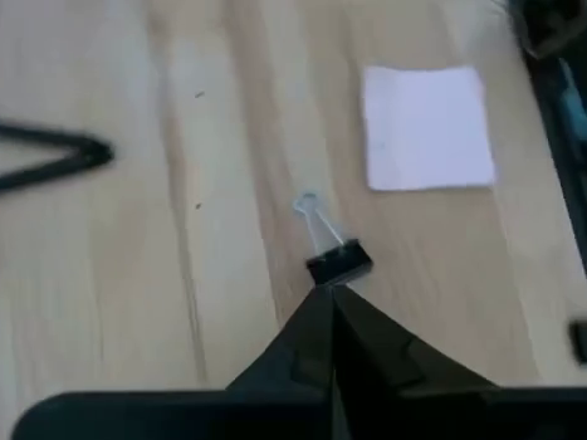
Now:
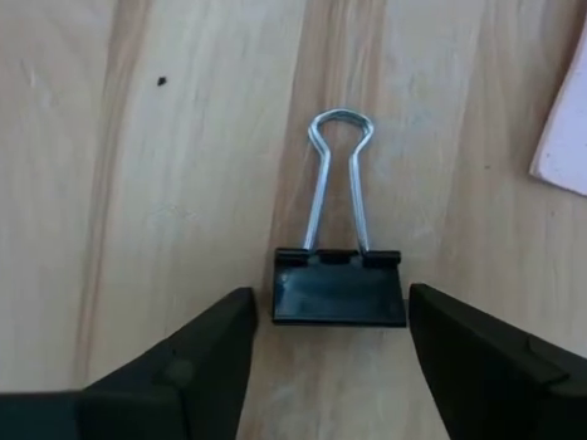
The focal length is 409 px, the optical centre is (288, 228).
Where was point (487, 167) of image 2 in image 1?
[350, 194]
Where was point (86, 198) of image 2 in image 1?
[180, 265]
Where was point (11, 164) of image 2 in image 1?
[144, 261]
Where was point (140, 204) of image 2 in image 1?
[205, 260]
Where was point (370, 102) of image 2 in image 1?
[289, 186]
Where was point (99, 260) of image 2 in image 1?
[194, 291]
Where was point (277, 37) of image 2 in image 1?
[241, 172]
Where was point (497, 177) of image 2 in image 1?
[356, 197]
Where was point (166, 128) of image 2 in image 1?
[207, 224]
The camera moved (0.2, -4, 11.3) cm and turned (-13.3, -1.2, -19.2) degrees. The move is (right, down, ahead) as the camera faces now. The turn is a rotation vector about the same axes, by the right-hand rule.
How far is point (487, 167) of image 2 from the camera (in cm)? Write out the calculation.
In image 1: (350, 194)
Lens distortion: small
Corrected for the turn = (350, 194) rotated by (13.3, 1.2, 19.2) degrees = (386, 122)
Shift in x = 386 − 487 = -101 px
Pixels from centre = 386 − 288 = 98 px
Depth = (focal length × move right − pixels from centre × move ahead) ÷ shift = (409 × 0.2 − 98 × 11.3) ÷ (-101) = (81.8 − 1107.4) ÷ (-101) = -1025.6 ÷ (-101) = 10.2 cm
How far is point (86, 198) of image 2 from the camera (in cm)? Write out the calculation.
In image 1: (180, 265)
Lens distortion: small
Corrected for the turn = (180, 265) rotated by (13.3, 1.2, 19.2) degrees = (197, 135)
Shift in x = 197 − 86 = 111 px
Pixels from centre = 197 − 288 = -91 px
Depth = (focal length × move right − pixels from centre × move ahead) ÷ shift = (409 × 0.2 − (-91) × 11.3) ÷ 111 = (81.8 − (-1028.3)) ÷ 111 = 1110.1 ÷ 111 = 10.0 cm
